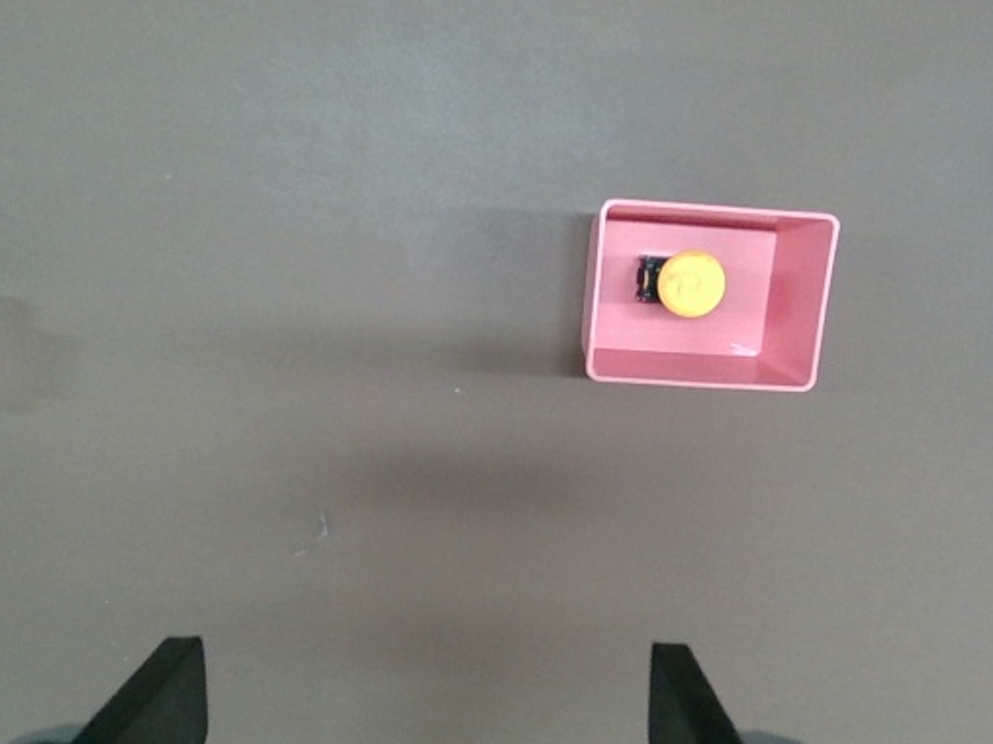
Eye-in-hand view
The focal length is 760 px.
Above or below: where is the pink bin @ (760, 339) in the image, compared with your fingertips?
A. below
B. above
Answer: B.
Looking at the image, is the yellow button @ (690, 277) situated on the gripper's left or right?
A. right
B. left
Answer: A.
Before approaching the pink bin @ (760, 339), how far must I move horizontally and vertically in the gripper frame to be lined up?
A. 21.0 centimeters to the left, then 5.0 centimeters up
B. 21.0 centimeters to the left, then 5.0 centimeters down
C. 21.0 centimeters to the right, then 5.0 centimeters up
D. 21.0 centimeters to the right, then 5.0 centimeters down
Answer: C.
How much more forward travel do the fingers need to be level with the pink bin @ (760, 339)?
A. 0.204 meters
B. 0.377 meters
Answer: B.
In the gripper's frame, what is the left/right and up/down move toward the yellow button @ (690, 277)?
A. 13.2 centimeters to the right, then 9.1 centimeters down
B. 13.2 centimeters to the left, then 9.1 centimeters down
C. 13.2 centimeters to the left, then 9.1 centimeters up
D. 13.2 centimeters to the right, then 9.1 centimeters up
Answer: D.
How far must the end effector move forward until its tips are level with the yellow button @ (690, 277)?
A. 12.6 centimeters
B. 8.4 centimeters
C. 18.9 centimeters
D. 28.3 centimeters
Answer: D.
